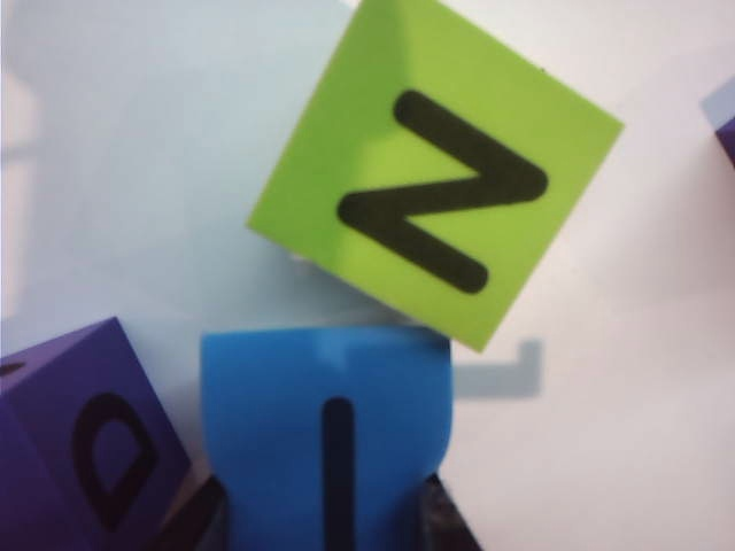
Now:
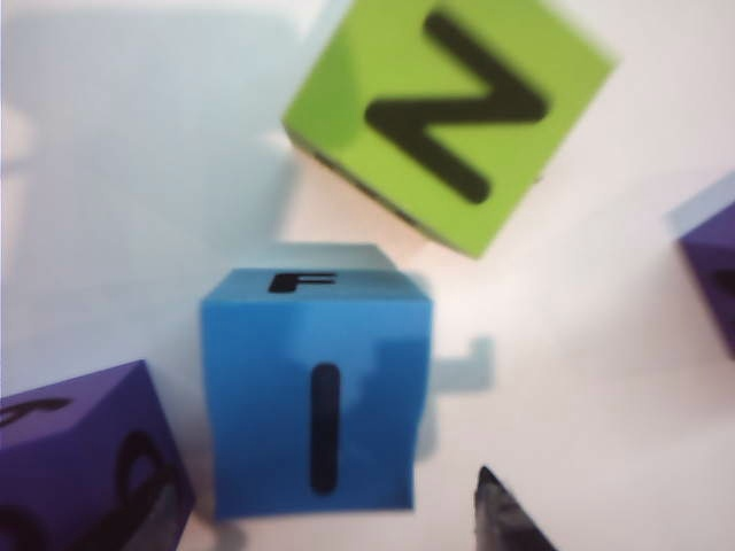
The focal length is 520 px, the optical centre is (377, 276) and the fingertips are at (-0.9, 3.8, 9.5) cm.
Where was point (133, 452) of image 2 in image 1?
[102, 417]
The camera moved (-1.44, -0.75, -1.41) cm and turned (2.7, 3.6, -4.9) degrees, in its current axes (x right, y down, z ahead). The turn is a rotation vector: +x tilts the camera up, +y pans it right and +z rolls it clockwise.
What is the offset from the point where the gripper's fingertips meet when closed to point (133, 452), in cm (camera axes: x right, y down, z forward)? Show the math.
Same point in image 1: (102, 417)
Lens distortion: small
Without the rotation = (102, 417) rotated by (-2.7, -3.6, 4.9) degrees = (42, 423)
Shift in x = 42 - 133 = -91 px
Pixels from centre = 42 - 377 = -335 px
Depth = (focal length * move right - pixels from centre * move ahead) / shift = (520 * (-1.44) - (-335) * (-1.41)) / (-91) = (-748.8 - 472.35) / (-91) = -1221.15 / (-91) = 13.4 cm
Right of the camera = (x - centre x) * depth / focal length = (133 - 377) * 13.4 / 520 = -6.3 cm
Down from the camera = (y - centre y) * depth / focal length = (452 - 276) * 13.4 / 520 = 4.5 cm
Offset = (right, down, depth) - fingertips = (-6.3, 4.5, 13.4) - (-0.9, 3.8, 9.5) = (-5.4, 0.7, 3.9) cm
Is that point where the fingertips would close? no
